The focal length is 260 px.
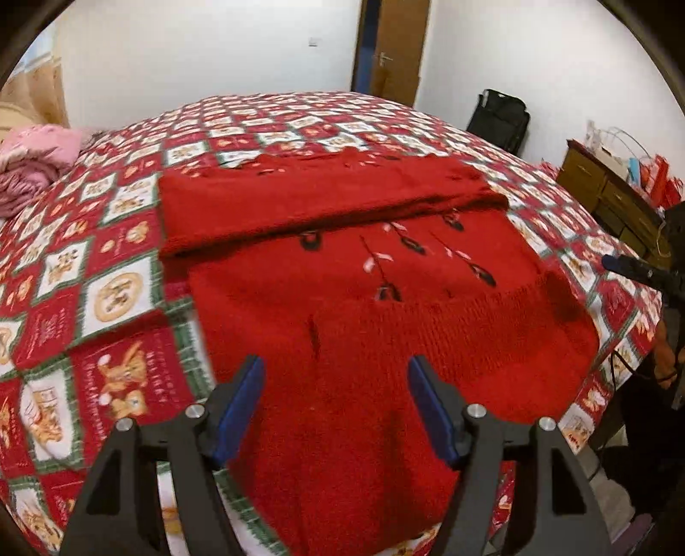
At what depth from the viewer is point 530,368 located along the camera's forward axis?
0.506ft

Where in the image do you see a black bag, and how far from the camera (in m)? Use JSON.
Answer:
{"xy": [499, 120], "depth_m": 1.584}

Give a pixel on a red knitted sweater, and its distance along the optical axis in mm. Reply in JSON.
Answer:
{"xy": [364, 274], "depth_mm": 187}

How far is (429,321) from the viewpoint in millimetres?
170

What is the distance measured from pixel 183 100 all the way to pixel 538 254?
7.121ft

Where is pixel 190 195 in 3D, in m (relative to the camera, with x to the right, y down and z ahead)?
(-0.137, -0.092, 0.211)

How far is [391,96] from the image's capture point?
2022mm

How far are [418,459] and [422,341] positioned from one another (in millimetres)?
75

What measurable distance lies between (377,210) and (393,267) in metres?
0.074

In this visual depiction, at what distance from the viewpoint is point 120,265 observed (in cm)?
18.2

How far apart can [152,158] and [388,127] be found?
54.7cm

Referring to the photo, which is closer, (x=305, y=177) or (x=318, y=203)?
(x=318, y=203)

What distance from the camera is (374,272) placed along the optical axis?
0.189 m

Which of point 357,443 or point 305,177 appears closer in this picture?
point 357,443

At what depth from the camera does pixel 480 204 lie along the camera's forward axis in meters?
0.295

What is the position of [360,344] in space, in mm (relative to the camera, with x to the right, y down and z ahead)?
(16, 32, 156)

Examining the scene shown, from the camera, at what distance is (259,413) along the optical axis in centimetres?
12.5

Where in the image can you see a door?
[394,47]

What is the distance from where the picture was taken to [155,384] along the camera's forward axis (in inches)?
4.96

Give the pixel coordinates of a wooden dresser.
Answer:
(617, 201)

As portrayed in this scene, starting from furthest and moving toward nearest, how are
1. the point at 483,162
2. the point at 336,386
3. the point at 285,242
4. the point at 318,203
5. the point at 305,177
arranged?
the point at 483,162 → the point at 305,177 → the point at 318,203 → the point at 285,242 → the point at 336,386
